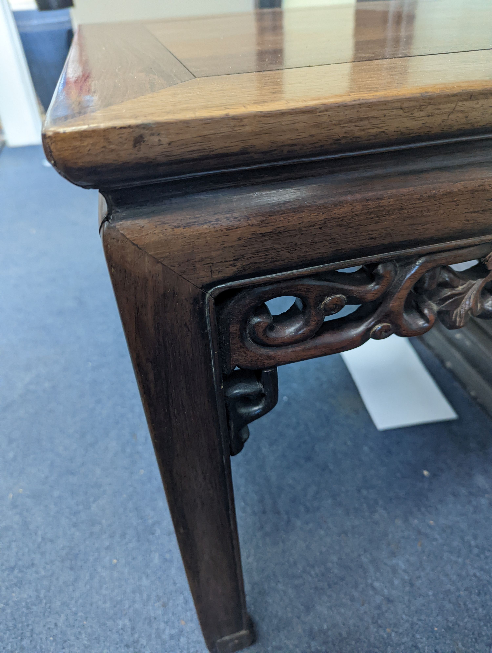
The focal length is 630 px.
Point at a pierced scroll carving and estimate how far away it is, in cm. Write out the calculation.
Location: (247, 401)
Edges: (230, 454), (260, 369)
Span in the image = sqrt((260 - 230)^2 + (454 - 369)^2) = 90 px
True span ≈ 7.1 cm
Depth = focal length * true span / span in the image = 630 * 7.1 / 90 = 49.7 cm
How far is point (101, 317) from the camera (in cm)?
111.1
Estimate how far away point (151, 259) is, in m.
0.41
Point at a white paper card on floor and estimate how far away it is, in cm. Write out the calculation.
Location: (396, 384)
Edges: (352, 349), (441, 421)
Span in the image = sqrt((441 - 352)^2 + (421 - 349)^2) = 114 px
True span ≈ 16.7 cm
Depth = focal length * true span / span in the image = 630 * 16.7 / 114 = 92.3 cm
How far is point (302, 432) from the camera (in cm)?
85.4
